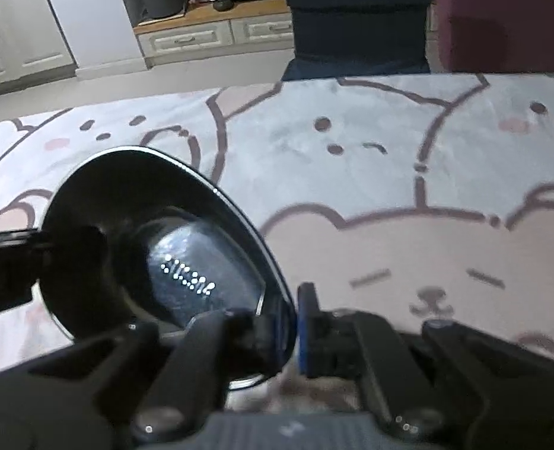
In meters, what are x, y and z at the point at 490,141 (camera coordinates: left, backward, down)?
(-0.242, -0.452, -0.092)

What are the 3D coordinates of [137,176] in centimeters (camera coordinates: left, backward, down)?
(5.8, -17.6, -1.9)

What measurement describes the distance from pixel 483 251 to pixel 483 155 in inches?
5.08

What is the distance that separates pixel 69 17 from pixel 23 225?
2.014m

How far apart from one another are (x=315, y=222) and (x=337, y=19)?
0.868 m

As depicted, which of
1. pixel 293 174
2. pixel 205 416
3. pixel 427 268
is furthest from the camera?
pixel 293 174

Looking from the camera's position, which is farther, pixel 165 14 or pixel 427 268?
pixel 165 14

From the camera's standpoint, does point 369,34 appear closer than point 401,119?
No

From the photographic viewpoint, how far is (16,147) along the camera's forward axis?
609 millimetres

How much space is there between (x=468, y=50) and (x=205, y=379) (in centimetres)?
195.2

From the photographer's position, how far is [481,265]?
0.361m

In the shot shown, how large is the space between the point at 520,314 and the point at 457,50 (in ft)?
5.457

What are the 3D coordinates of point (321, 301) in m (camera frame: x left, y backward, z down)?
(-0.037, -0.371, 0.065)

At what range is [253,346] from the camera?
104 millimetres

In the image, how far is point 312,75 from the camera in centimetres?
115.8

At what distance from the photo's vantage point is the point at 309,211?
1.426 ft

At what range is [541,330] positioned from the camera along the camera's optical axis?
0.311 meters

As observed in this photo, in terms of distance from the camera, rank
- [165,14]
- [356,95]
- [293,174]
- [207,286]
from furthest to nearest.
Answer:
[165,14], [356,95], [293,174], [207,286]

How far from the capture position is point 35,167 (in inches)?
22.27

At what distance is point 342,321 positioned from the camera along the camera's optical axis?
0.103 m

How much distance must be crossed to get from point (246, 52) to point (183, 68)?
337 millimetres

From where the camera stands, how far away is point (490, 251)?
1.210 feet

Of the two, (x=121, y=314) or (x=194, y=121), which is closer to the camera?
(x=121, y=314)
